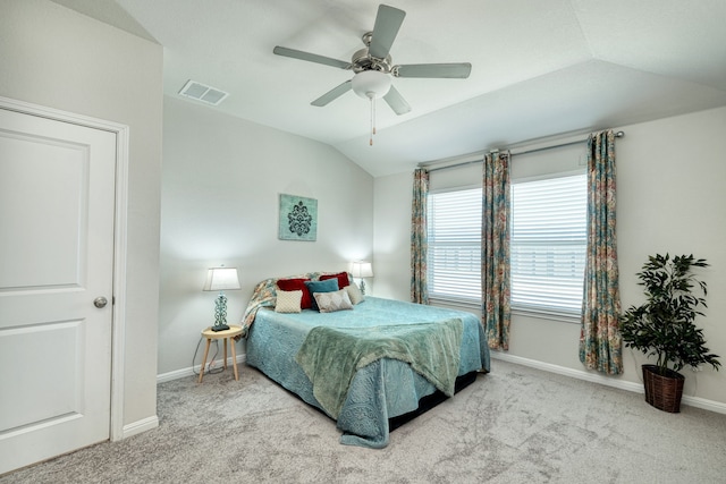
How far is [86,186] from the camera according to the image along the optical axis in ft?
7.02

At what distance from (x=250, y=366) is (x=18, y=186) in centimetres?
254

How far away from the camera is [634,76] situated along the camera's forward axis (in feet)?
8.74

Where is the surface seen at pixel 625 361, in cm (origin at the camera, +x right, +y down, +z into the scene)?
(256, 116, 316)

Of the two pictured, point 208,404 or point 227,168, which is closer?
point 208,404

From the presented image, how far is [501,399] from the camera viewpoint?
9.52ft

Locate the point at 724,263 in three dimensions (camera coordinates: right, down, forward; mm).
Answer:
(3029, 181, 2725)

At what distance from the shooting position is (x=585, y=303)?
3.34 metres

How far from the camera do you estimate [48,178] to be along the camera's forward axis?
6.63ft

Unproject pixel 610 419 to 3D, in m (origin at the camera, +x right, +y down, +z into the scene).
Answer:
(1.95, 1.40, 2.56)

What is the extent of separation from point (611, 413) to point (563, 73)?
287cm

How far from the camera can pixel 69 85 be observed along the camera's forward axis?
2.08 meters

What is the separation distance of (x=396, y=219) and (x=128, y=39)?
379 centimetres

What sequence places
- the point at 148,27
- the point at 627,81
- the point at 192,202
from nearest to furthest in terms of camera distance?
1. the point at 148,27
2. the point at 627,81
3. the point at 192,202

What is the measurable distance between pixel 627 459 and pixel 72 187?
395 cm

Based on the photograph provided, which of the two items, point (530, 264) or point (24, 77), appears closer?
point (24, 77)

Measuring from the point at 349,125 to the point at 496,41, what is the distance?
2.02 meters

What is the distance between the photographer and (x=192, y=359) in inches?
135

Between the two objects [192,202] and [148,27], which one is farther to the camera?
[192,202]

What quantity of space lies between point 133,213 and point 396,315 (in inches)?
97.1

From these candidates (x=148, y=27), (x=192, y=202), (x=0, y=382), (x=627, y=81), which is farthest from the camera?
(x=192, y=202)

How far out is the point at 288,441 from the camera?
2223 millimetres

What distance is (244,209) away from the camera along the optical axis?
3.89 meters
